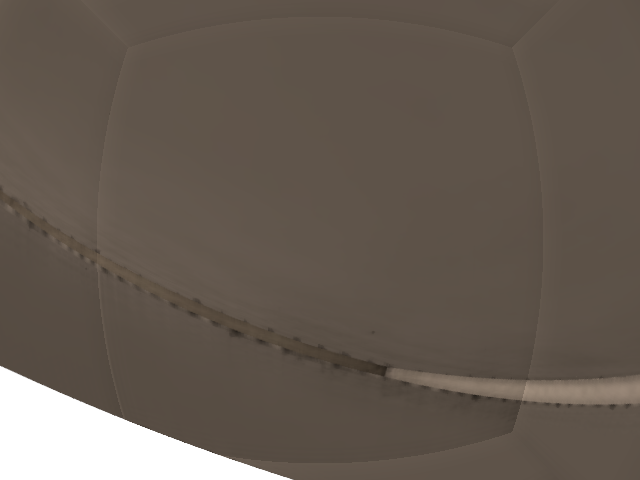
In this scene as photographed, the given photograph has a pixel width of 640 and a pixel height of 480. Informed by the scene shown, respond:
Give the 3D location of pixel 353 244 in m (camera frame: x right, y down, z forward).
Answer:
(0.018, 0.002, 0.152)

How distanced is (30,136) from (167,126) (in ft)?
0.692

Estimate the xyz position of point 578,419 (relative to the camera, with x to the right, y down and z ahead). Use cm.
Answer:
(11.2, 7.8, 6.9)

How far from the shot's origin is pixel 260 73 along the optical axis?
6.8 cm

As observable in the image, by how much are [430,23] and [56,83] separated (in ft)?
0.539

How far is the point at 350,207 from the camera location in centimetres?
11.9

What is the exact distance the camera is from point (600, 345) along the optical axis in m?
0.185

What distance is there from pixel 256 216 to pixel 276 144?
2.69 inches

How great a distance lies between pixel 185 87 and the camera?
7.9 centimetres

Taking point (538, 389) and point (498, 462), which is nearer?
point (498, 462)

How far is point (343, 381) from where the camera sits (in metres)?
0.132

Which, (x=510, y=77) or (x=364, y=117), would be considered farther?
(x=364, y=117)

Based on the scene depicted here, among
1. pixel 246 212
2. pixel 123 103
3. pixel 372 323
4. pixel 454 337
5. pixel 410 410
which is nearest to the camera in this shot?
pixel 410 410

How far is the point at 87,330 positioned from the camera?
2.6 cm

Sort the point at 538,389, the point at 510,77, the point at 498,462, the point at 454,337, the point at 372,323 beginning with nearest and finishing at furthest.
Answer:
1. the point at 498,462
2. the point at 510,77
3. the point at 454,337
4. the point at 372,323
5. the point at 538,389

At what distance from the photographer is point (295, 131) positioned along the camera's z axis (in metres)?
0.087

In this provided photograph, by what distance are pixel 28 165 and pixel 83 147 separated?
0.883 ft

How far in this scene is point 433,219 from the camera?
107 mm

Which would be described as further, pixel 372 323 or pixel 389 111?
pixel 372 323

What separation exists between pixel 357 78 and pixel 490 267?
0.113 meters

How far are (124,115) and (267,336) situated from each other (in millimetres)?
1726

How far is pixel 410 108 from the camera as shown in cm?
6.5

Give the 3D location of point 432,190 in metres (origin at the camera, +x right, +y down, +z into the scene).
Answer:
(0.039, -0.017, 0.092)
